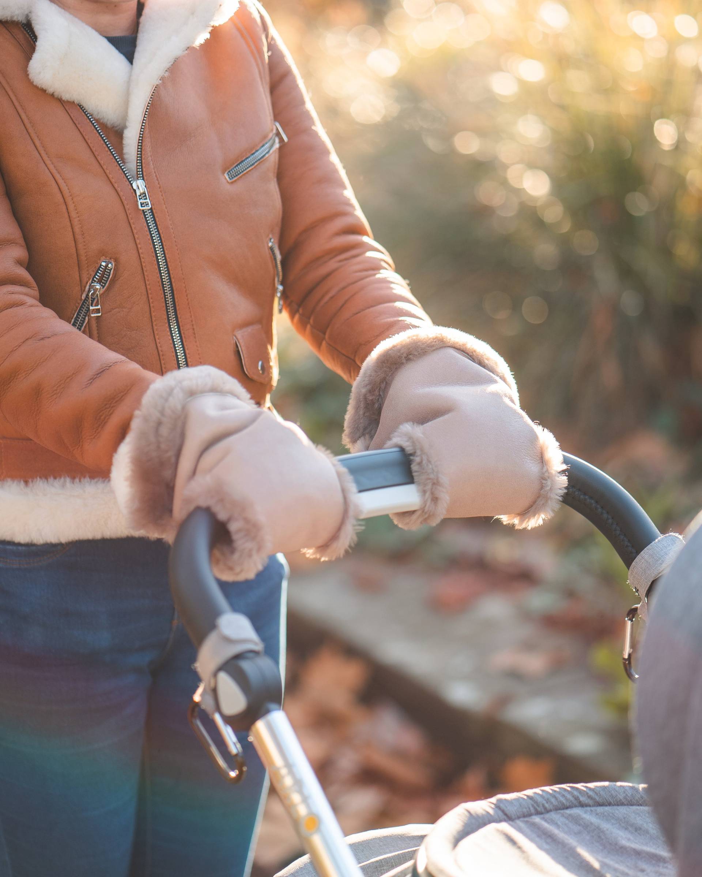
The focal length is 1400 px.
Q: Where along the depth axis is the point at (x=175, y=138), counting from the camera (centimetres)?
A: 167.6
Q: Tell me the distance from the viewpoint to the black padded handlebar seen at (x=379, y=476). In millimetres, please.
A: 1397
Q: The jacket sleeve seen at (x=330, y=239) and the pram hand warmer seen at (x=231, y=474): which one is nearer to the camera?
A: pram hand warmer
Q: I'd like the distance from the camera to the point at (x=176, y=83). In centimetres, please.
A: 168.5
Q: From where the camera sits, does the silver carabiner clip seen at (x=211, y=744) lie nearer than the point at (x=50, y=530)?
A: Yes.
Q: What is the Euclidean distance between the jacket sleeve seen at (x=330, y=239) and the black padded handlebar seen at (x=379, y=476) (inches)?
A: 19.9
